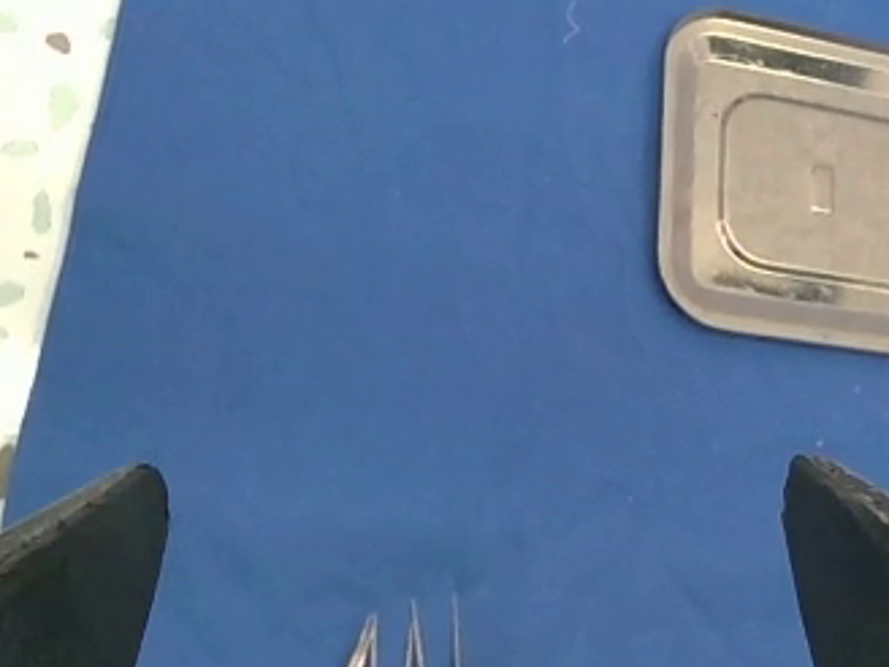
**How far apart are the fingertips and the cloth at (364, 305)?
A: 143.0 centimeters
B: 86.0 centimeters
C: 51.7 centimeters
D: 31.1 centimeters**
D: 31.1 centimeters

